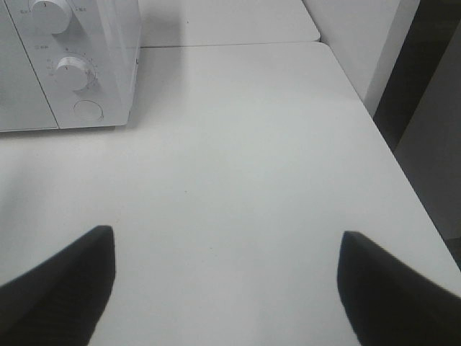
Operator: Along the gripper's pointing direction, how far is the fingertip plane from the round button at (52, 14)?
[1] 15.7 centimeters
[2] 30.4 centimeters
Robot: [2] 30.4 centimeters
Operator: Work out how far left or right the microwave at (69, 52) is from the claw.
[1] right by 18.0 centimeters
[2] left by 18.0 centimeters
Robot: [2] left by 18.0 centimeters
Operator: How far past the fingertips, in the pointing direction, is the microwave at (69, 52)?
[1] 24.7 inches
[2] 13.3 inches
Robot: [2] 13.3 inches
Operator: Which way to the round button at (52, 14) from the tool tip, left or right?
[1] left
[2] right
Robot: [1] left
